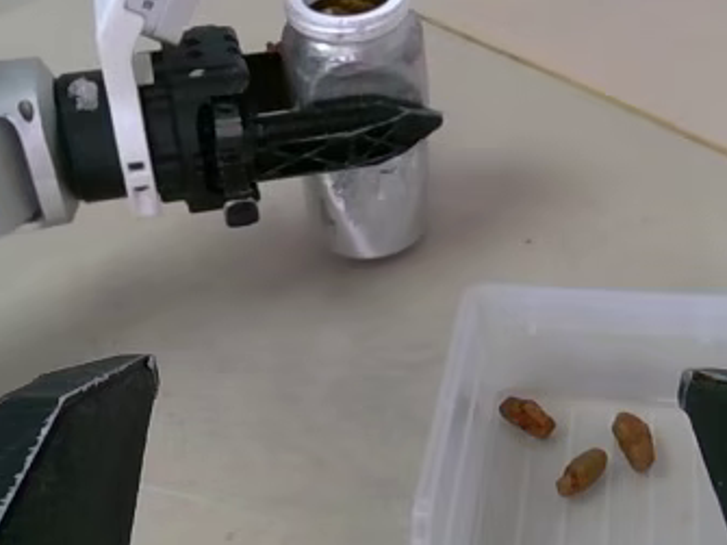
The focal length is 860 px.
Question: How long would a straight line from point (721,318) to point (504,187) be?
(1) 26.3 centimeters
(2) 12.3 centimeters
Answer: (2)

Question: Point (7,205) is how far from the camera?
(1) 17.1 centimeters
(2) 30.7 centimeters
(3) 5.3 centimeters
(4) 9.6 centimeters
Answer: (2)

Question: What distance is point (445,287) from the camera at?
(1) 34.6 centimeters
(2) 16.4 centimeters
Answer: (1)

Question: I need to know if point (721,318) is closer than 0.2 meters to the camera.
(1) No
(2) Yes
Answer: (1)

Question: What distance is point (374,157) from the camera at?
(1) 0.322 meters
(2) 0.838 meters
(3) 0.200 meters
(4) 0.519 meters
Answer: (1)

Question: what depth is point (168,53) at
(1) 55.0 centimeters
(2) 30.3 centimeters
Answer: (2)

